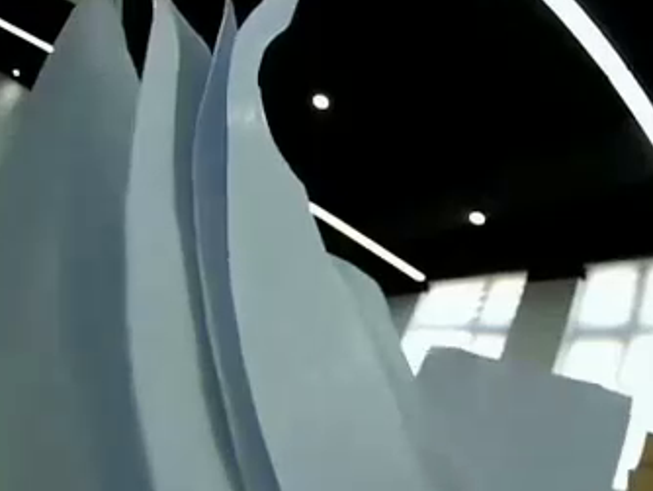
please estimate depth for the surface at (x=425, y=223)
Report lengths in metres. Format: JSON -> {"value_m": 4.207}
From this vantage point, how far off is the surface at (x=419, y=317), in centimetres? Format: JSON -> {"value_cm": 499.3}
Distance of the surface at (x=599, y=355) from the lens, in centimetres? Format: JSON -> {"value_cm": 249.5}
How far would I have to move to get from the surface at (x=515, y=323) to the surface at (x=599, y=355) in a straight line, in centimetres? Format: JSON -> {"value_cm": 100.2}
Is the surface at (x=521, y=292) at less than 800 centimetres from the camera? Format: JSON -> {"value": true}
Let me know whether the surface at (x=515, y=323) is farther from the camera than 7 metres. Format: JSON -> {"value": false}
